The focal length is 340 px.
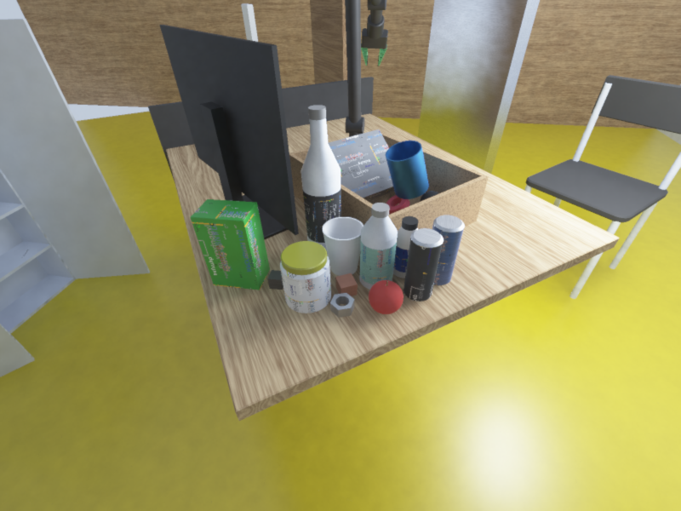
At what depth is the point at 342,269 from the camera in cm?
67.5

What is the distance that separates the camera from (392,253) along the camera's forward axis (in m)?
0.611

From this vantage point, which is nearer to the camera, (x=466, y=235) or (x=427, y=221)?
(x=427, y=221)

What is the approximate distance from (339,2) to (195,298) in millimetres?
1770

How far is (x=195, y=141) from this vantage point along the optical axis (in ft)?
3.020

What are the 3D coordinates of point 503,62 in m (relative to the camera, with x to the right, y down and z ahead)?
(0.963, -1.139, 1.995)

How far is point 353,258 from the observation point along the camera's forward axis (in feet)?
2.168

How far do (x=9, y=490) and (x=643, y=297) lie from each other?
256.8cm

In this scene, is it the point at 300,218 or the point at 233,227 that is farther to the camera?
the point at 300,218

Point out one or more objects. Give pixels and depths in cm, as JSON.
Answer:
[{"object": "jar", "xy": [306, 277], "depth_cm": 55.5}, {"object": "bottle", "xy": [377, 247], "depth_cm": 59.1}, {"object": "block", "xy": [275, 280], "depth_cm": 64.9}]

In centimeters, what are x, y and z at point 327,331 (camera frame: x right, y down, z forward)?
(-2.3, 13.1, 57.9)

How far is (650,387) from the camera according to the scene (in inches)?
49.34

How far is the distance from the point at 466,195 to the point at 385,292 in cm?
33.3

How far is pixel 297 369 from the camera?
52.4 centimetres

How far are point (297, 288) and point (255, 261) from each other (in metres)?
0.113

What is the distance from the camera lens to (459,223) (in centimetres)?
59.2

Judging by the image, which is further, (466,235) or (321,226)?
(466,235)

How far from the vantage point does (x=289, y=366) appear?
0.527 m
